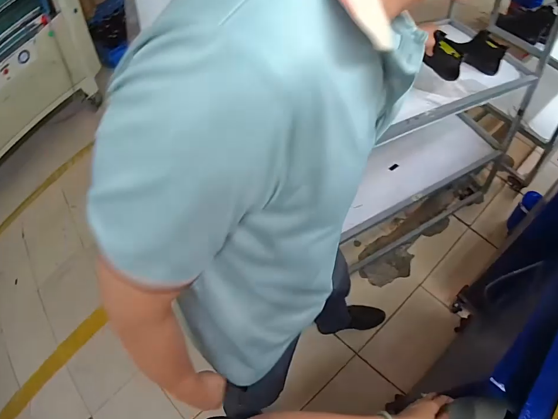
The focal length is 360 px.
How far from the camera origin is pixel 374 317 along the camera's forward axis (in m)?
1.303

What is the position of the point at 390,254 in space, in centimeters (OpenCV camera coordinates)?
(47.1, 19.1, 146.8)

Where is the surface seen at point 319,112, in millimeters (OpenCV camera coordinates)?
(22, -56, 204)

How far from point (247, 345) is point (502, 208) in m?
1.546

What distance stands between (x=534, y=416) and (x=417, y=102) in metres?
0.823

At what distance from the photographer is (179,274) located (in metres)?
0.259

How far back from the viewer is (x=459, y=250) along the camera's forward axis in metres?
1.432

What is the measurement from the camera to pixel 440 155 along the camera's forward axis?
1.312 metres

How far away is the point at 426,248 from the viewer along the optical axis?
1.460 meters

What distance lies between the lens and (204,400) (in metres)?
0.522

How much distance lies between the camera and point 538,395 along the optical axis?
35.7 centimetres

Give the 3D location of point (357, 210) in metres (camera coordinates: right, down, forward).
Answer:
(0.257, 0.003, 1.159)

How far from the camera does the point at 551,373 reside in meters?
0.367

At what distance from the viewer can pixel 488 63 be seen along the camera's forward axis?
0.954 metres
